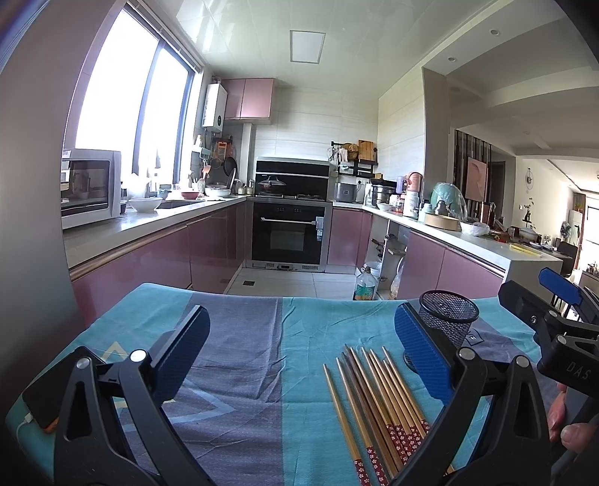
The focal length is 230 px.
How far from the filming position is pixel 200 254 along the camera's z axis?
3.878 ft

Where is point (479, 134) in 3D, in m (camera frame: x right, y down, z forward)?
(2.914, -1.767, 2.633)

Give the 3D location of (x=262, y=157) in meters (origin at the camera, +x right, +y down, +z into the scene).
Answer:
(-0.486, -1.025, 2.676)

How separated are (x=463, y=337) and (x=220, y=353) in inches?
12.01

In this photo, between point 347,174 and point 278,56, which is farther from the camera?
point 347,174

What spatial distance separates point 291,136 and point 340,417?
2.94m

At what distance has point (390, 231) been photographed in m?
1.74

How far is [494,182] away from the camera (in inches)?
117.37

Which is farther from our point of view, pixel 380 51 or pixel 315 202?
pixel 315 202

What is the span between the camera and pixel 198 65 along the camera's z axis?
1686 millimetres

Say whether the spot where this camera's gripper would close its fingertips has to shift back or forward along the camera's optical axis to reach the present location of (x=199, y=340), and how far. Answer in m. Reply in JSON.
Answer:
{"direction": "back", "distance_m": 0.041}

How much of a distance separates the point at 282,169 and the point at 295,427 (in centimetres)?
272.7

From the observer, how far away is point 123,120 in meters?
1.05

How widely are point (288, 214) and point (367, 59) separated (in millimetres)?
1824

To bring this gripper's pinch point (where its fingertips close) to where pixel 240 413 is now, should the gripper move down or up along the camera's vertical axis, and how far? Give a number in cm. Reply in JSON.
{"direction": "down", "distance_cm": 13.3}

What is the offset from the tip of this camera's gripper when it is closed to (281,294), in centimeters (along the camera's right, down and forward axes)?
(-18.5, 43.4, 187.7)

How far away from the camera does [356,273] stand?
2.50m

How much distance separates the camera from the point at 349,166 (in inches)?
109.01

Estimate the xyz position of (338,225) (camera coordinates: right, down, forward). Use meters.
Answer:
(0.384, -0.170, 2.415)

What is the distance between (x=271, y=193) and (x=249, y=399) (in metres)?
2.43

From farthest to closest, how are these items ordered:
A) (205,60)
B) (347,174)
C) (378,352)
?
(347,174) > (205,60) > (378,352)

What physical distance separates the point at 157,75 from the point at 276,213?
1.84m

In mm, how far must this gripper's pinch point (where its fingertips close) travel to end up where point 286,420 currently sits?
143

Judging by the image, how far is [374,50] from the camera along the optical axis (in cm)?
143.9

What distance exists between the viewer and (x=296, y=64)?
1.90 m

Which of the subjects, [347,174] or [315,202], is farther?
[347,174]

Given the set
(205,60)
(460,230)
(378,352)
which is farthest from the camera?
(205,60)
